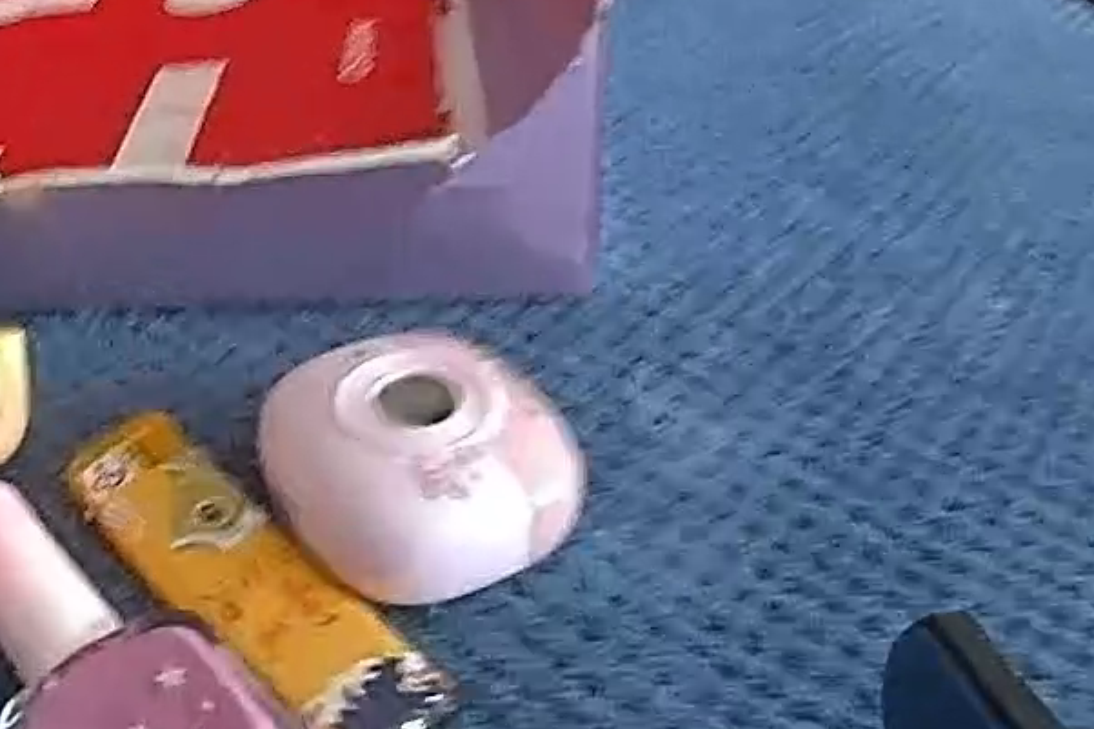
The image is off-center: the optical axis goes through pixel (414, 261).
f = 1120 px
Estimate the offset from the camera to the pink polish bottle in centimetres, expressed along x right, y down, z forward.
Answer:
[-3.9, 5.4, 13.8]
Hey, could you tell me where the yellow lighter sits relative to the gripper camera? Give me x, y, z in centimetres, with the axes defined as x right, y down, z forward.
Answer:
[-2.5, 4.5, 16.4]
